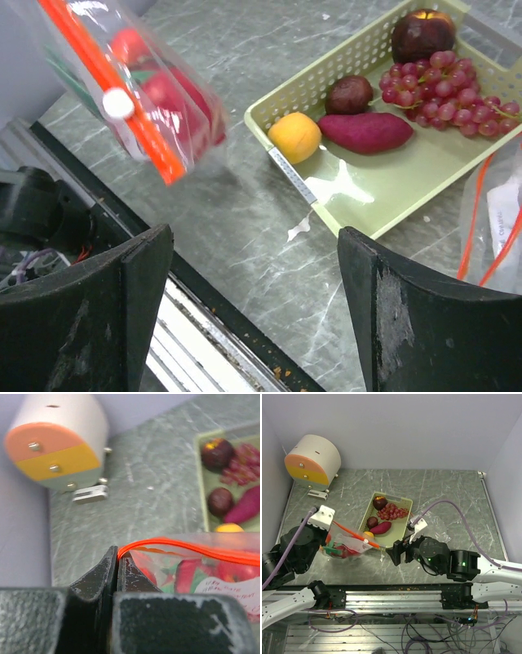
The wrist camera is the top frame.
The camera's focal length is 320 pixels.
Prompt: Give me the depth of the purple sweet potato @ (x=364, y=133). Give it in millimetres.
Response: 385 mm

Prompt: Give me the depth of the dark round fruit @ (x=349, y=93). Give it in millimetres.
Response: 402 mm

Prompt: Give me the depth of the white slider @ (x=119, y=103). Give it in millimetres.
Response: 172 mm

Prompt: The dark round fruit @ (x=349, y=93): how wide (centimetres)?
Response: 5.9 cm

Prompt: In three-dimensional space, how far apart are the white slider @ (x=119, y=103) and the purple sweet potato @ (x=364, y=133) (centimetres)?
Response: 29.1 cm

